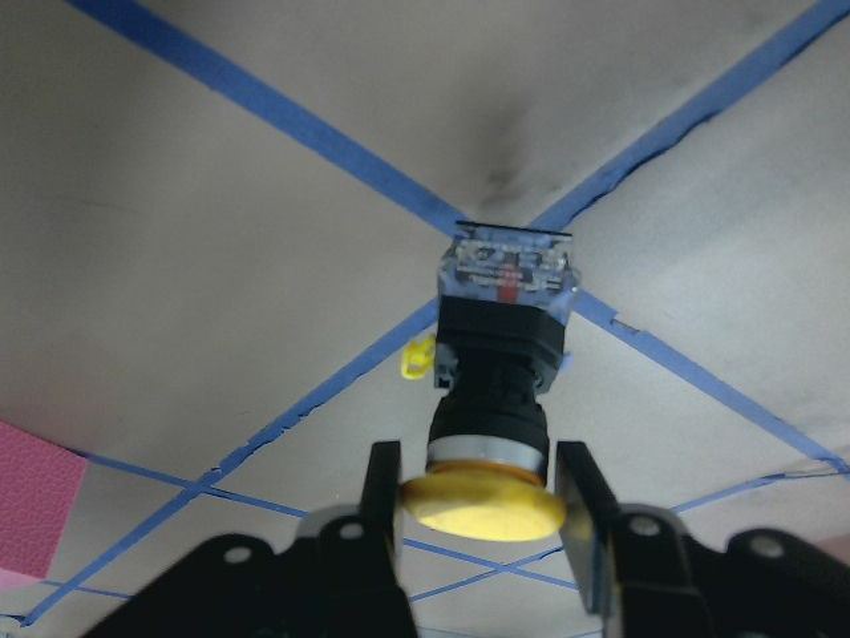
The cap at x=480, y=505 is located 2.6 cm from the end effector's fingertips.
